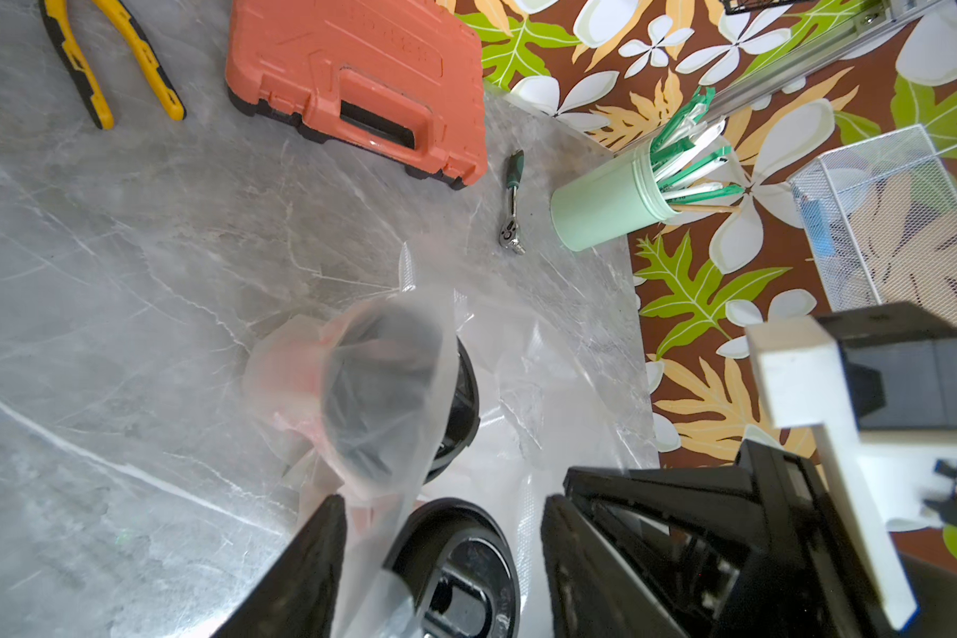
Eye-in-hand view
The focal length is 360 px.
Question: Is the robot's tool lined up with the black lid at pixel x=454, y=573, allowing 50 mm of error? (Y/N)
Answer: N

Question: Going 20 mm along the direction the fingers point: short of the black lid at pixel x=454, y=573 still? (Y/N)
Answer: Y

